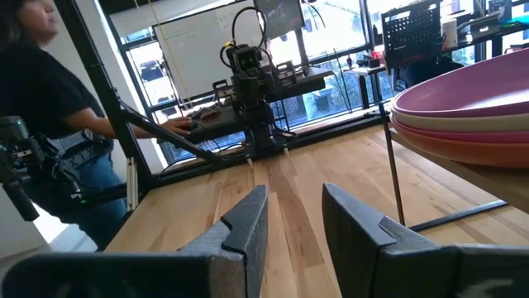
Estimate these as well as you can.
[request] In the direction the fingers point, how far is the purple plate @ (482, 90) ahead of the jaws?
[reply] I'd say 203 millimeters.
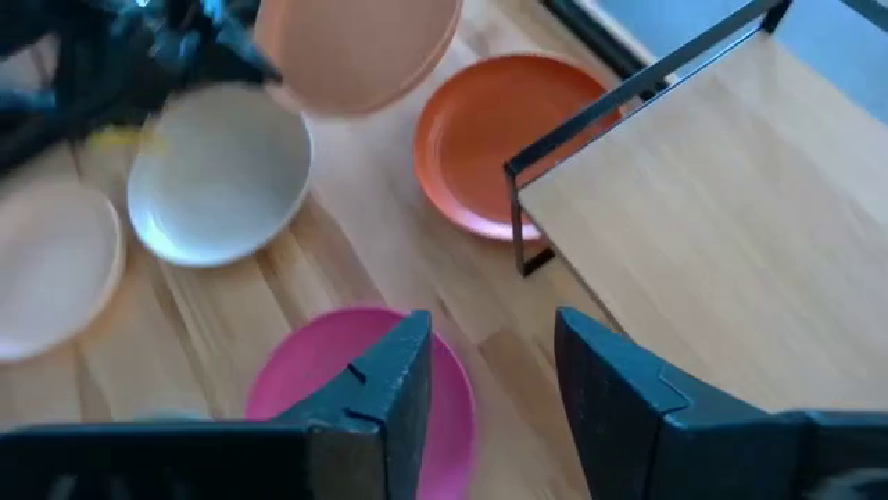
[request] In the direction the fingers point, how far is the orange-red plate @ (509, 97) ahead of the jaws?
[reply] I'd say 391 millimeters.
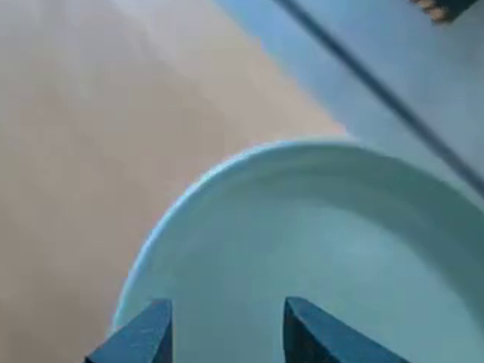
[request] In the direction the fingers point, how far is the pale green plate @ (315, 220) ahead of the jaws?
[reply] I'd say 91 millimeters.
